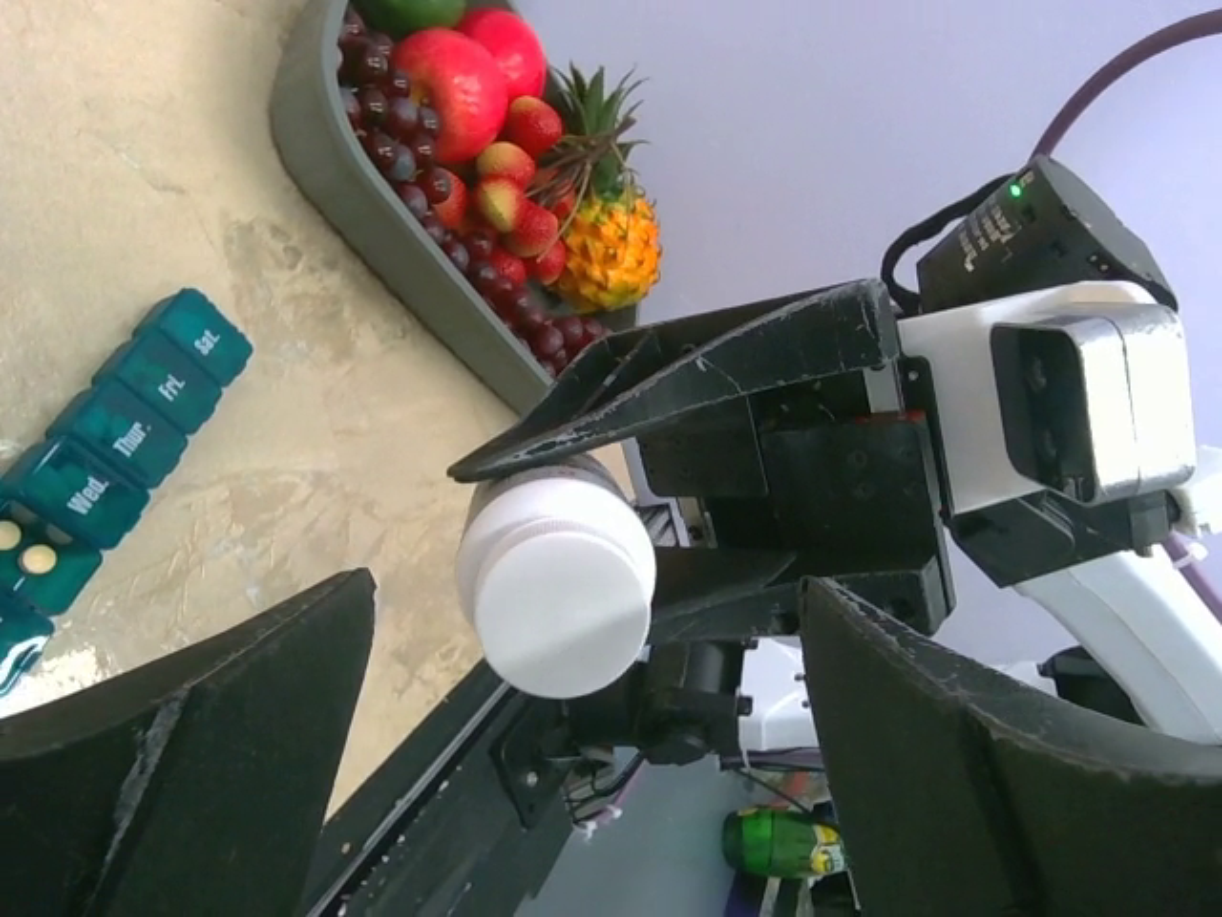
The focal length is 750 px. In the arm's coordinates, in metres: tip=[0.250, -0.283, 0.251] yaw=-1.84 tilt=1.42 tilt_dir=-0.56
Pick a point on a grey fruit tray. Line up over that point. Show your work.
Grey fruit tray: pixel (329, 167)
Where the gripper would land: (491, 599)
Gap right in the picture ≈ 0.063 m, after correcting for the viewing angle (in raw pixels, the point is left of the landing spot)
Gap up in the picture ≈ 0.256 m
Picture right, in the arm's axes = (cos(yaw), sin(yaw)) = (cos(-1.84), sin(-1.84)) = (-0.266, -0.964)
Picture up, in the arm's axes = (-sin(yaw), cos(yaw)) = (0.964, -0.266)
Move = gap right * picture right + gap up * picture up = 0.063 * (-0.266, -0.964) + 0.256 * (0.964, -0.266) = (0.230, -0.129) m
Goal = tip + move = (0.250, -0.283) + (0.230, -0.129) = (0.480, -0.412) m
Length of the move = sqrt(0.230^2 + (-0.129)^2) = 0.264 m
Lined up to begin with (within 0.02 m)? 0.264 >= 0.02, so no
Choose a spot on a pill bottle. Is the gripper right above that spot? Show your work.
Pill bottle: pixel (558, 564)
Where the gripper would land: (491, 599)
Gap right in the picture ≈ 0.006 m
Gap up in the picture ≈ 0.007 m
Picture right, in the arm's axes = (cos(yaw), sin(yaw)) = (cos(-1.84), sin(-1.84)) = (-0.266, -0.964)
Picture up, in the arm's axes = (-sin(yaw), cos(yaw)) = (0.964, -0.266)
Move = gap right * picture right + gap up * picture up = 0.006 * (-0.266, -0.964) + 0.007 * (0.964, -0.266) = (0.005, -0.008) m
Goal = tip + move = (0.250, -0.283) + (0.005, -0.008) = (0.255, -0.291) m
Length of the move = sqrt(0.005^2 + (-0.008)^2) = 0.009 m
Lined up (within 0.02 m)? 0.009 < 0.02, so yes
